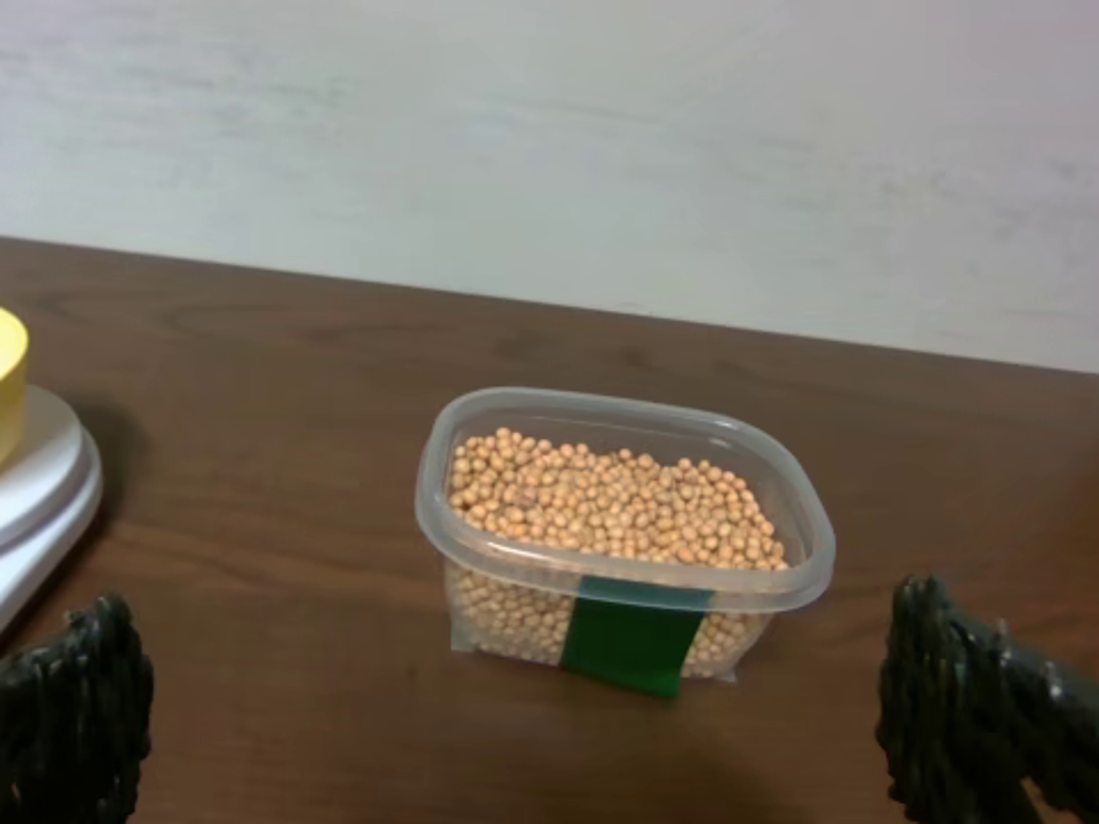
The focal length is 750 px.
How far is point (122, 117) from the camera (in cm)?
55.1
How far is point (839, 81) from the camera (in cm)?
53.7
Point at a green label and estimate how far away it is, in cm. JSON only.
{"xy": [630, 639], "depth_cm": 27.9}
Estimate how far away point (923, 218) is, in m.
0.59
